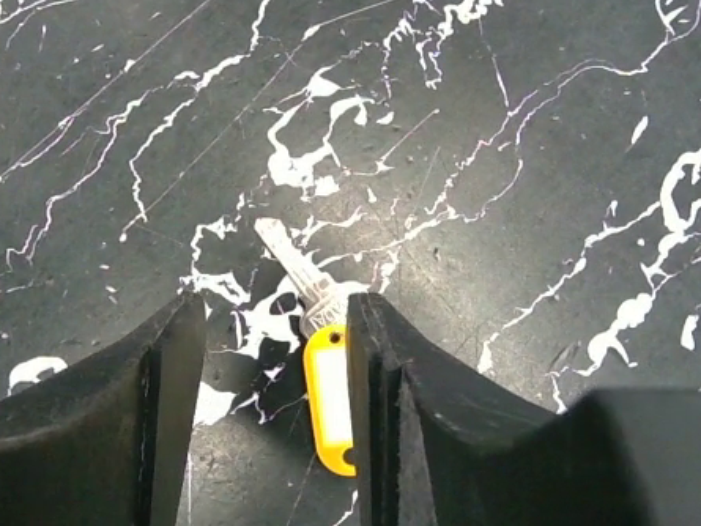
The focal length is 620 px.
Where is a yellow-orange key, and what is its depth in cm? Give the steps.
Pixel: (326, 361)
Endpoints: (323, 328), (333, 471)
Size in pixels = √((333 - 323)² + (471 - 328)²) = 143 px
Real size ≈ 4.5 cm
Depth = focal length · real size / size in pixels = 620 · 4.5 / 143 = 19.5 cm
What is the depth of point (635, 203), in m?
0.205
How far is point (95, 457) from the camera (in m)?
0.074
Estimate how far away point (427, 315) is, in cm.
20.3
